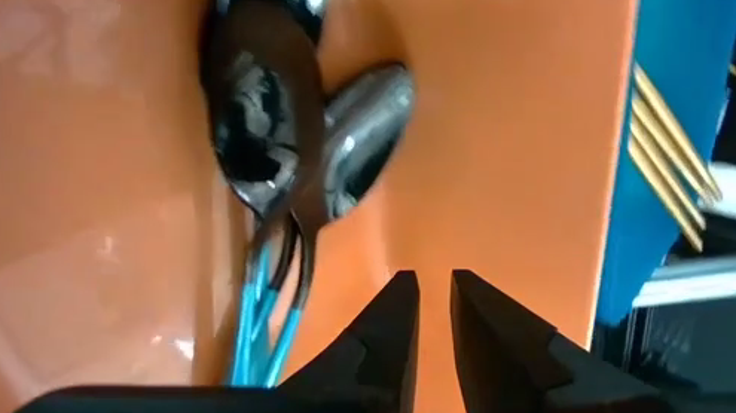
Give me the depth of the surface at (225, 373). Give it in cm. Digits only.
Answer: 16.4
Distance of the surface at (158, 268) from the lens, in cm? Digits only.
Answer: 13.7
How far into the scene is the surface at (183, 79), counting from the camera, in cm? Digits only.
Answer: 12.7
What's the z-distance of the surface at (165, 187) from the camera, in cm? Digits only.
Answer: 13.1
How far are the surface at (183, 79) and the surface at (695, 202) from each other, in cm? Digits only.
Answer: 26.4
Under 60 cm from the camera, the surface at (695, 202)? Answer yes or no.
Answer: yes
